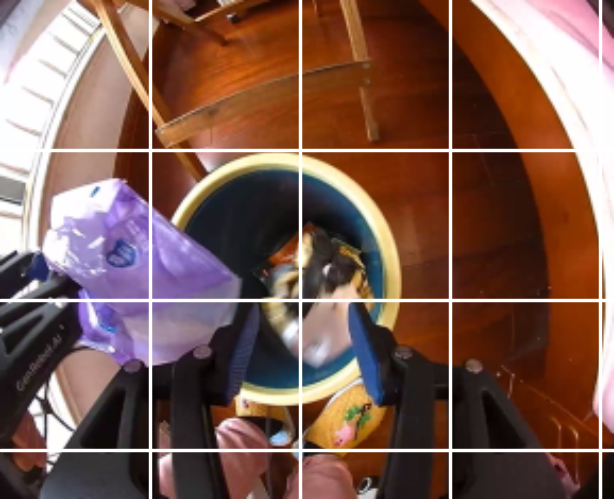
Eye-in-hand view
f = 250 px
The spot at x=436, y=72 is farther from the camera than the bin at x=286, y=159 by 20 centimeters.
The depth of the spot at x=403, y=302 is 42 centimeters.
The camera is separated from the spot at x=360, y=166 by 44 centimeters.
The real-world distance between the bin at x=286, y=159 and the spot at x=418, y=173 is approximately 32 centimeters.
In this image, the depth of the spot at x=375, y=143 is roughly 44 centimeters.
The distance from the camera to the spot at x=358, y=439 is 35 centimeters.
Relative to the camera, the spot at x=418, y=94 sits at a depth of 42 centimeters.
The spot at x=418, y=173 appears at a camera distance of 42 centimeters.
